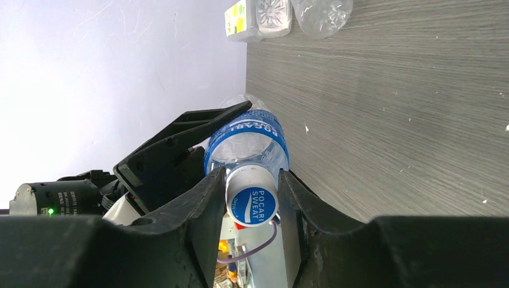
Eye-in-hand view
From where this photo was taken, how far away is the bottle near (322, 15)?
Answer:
It's roughly 30.0 centimeters from the lens.
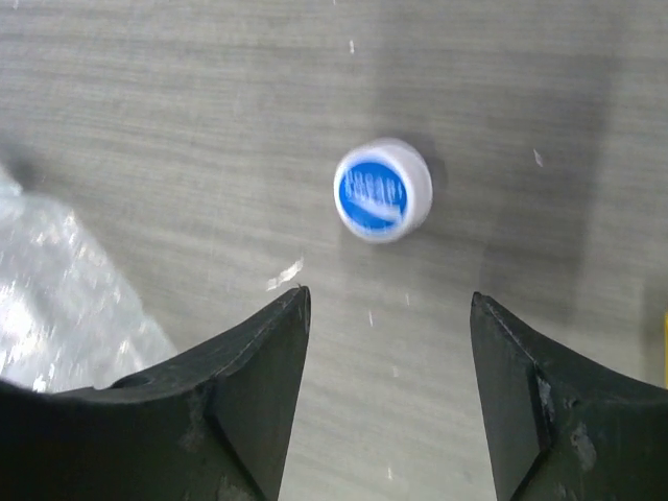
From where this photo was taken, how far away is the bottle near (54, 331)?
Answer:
It's roughly 19.5 centimeters from the lens.
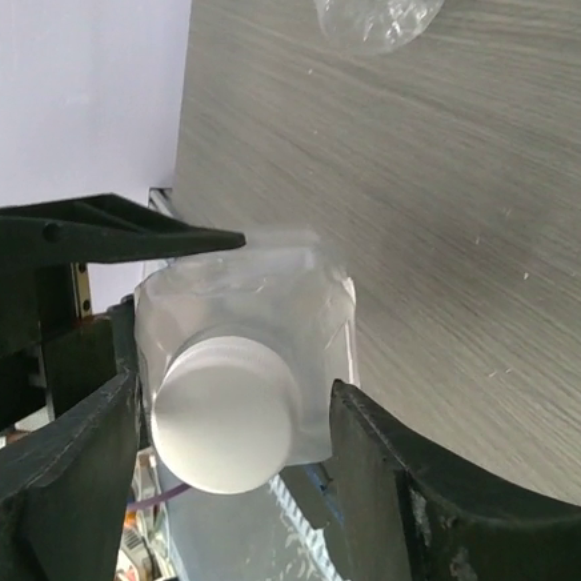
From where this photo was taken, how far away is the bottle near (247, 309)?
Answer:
It's roughly 15.5 centimeters from the lens.
